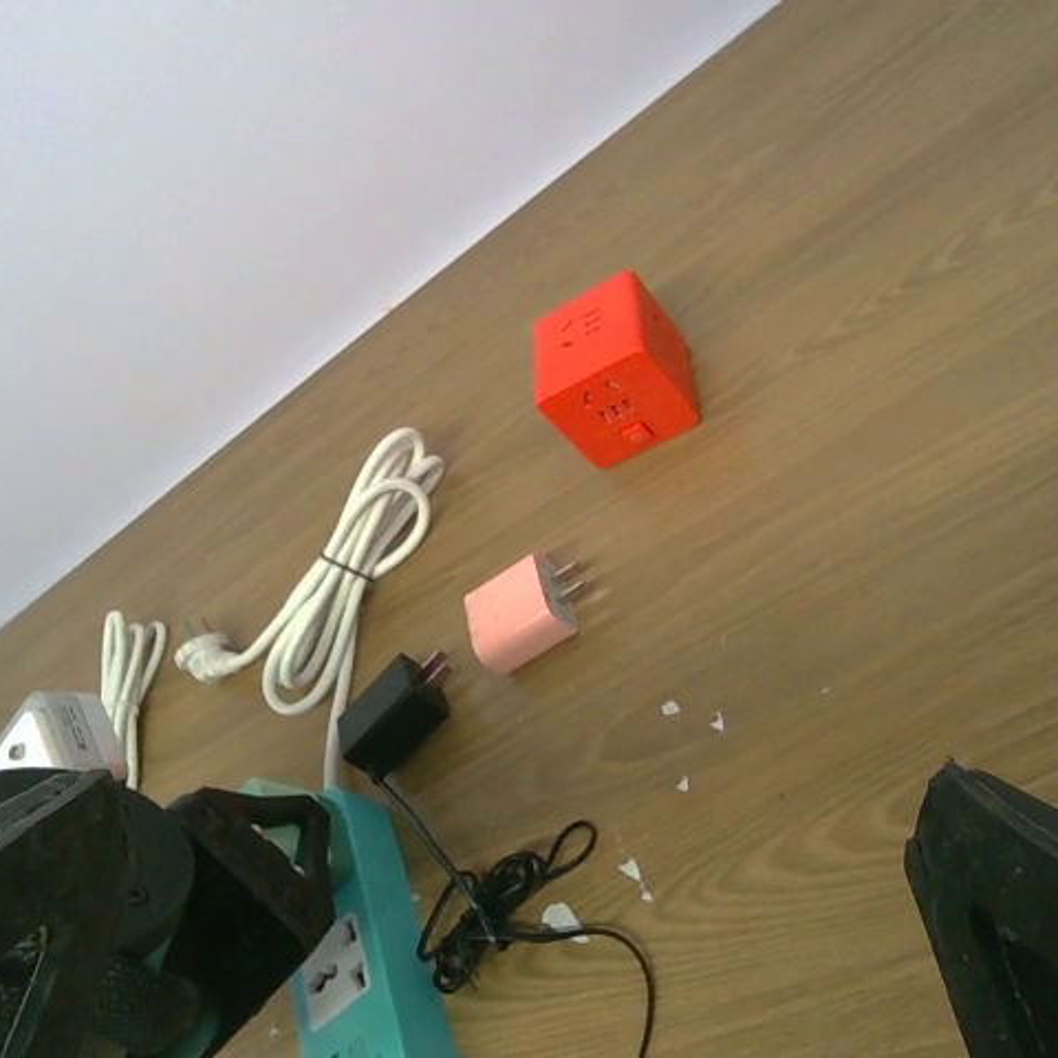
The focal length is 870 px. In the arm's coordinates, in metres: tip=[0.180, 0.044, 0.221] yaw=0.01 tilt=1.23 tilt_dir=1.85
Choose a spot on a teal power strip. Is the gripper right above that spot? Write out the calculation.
Teal power strip: at (366, 997)
Going straight down, the gripper lands at: (1006, 1050)
Offset right in the image ≈ -0.210 m
Offset up in the image ≈ 0.031 m
Image right, in the arm's axes = (cos(yaw), sin(yaw)) = (cos(0.01), sin(0.01)) = (1.000, 0.010)
Image up, in the arm's axes = (-sin(yaw), cos(yaw)) = (-0.010, 1.000)
Move = offset right · image right + offset up · image up = -0.210 · (1.000, 0.010) + 0.031 · (-0.010, 1.000) = (-0.210, 0.029) m
Target = tip + move = (0.180, 0.044) + (-0.210, 0.029) = (-0.030, 0.073) m
Length of the move = √((-0.210)² + 0.029²) = 0.212 m
Lined up (within 0.02 m)? 0.212 ≥ 0.02, so no
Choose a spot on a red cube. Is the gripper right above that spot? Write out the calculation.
Red cube: at (616, 386)
Going straight down, the gripper lands at: (1006, 1050)
Offset right in the image ≈ -0.069 m
Offset up in the image ≈ 0.265 m
Image right, in the arm's axes = (cos(yaw), sin(yaw)) = (cos(0.01), sin(0.01)) = (1.000, 0.010)
Image up, in the arm's axes = (-sin(yaw), cos(yaw)) = (-0.010, 1.000)
Move = offset right · image right + offset up · image up = -0.069 · (1.000, 0.010) + 0.265 · (-0.010, 1.000) = (-0.072, 0.264) m
Target = tip + move = (0.180, 0.044) + (-0.072, 0.264) = (0.108, 0.308) m
Length of the move = √((-0.072)² + 0.264²) = 0.274 m
Lined up (within 0.02 m)? 0.274 ≥ 0.02, so no
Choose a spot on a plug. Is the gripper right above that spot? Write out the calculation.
Plug: at (400, 706)
Going straight down, the gripper lands at: (1006, 1050)
Offset right in the image ≈ -0.206 m
Offset up in the image ≈ 0.153 m
Image right, in the arm's axes = (cos(yaw), sin(yaw)) = (cos(0.01), sin(0.01)) = (1.000, 0.010)
Image up, in the arm's axes = (-sin(yaw), cos(yaw)) = (-0.010, 1.000)
Move = offset right · image right + offset up · image up = -0.206 · (1.000, 0.010) + 0.153 · (-0.010, 1.000) = (-0.208, 0.151) m
Target = tip + move = (0.180, 0.044) + (-0.208, 0.151) = (-0.028, 0.195) m
Length of the move = √((-0.208)² + 0.151²) = 0.257 m
Lined up (within 0.02 m)? 0.257 ≥ 0.02, so no
